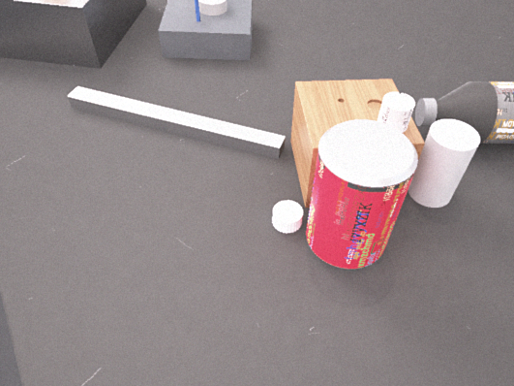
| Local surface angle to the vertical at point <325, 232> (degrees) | 0 deg |
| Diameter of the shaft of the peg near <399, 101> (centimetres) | 2.7 centimeters |
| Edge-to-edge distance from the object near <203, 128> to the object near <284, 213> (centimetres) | 7.5 centimeters |
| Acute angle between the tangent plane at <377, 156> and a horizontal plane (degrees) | 0 deg |
